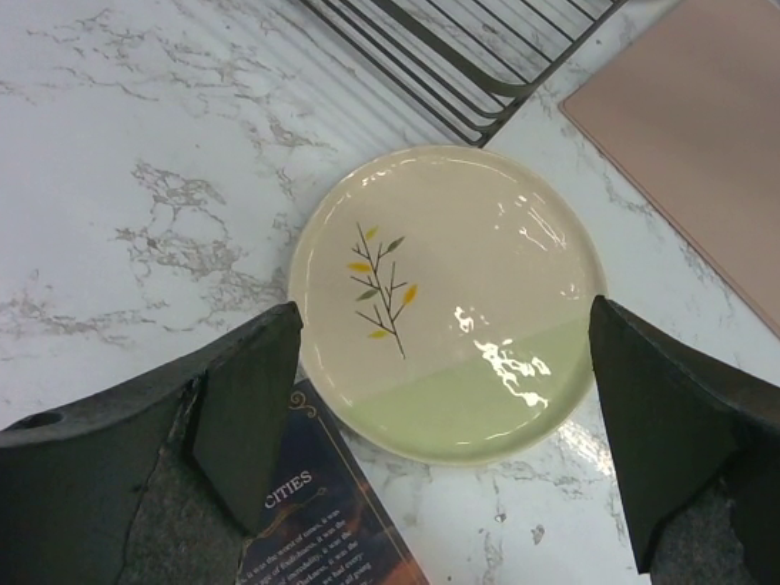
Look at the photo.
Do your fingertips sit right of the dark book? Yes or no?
Yes.
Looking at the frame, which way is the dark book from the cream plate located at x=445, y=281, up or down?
Down.
